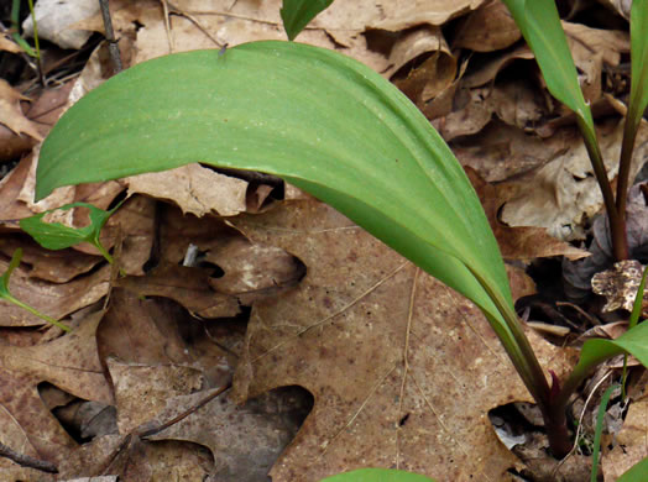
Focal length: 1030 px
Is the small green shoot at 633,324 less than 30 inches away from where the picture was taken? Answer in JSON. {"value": true}
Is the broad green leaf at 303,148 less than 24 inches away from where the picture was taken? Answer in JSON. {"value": true}
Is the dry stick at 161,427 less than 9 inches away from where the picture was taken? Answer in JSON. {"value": false}
